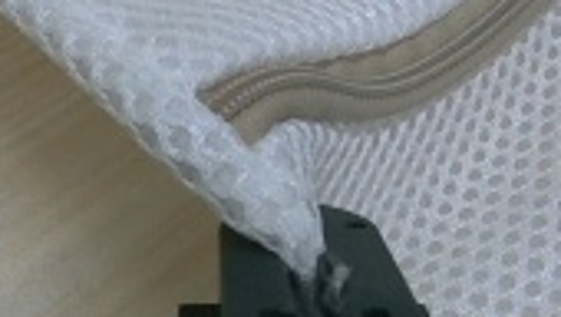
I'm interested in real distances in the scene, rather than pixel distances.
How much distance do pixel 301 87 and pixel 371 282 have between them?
3.9cm

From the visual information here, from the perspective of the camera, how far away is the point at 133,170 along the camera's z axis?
138 millimetres

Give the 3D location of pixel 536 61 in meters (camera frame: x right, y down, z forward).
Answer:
(0.054, -0.020, 0.158)

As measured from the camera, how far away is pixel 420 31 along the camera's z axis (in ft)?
0.46

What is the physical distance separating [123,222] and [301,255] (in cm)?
5.3

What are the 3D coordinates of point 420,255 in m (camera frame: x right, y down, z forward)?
(0.023, 0.016, 0.118)

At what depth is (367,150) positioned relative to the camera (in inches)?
4.97

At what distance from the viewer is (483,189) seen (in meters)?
0.13

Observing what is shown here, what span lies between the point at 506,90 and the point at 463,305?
0.184 feet

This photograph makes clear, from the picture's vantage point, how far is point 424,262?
117 millimetres

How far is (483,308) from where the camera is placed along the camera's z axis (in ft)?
0.36

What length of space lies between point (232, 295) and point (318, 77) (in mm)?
47

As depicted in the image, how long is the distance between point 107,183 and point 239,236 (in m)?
0.05

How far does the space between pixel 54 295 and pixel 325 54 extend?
0.204ft

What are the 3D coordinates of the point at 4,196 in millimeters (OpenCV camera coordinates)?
(-51, 7, 128)

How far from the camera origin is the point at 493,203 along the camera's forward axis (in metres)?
0.13

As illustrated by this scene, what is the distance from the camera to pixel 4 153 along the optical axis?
5.20 inches

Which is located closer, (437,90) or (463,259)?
(463,259)

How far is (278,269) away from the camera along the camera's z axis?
87 millimetres
